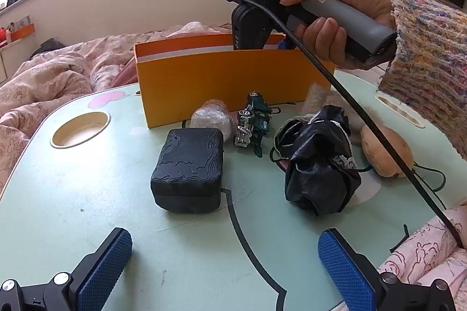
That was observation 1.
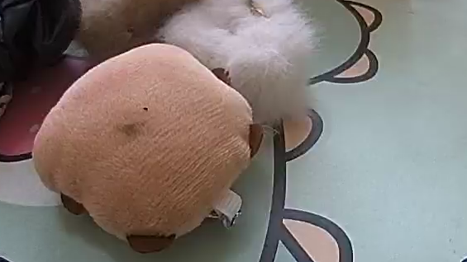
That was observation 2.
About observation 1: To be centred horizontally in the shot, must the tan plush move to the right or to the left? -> Left
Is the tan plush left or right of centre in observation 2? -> Left
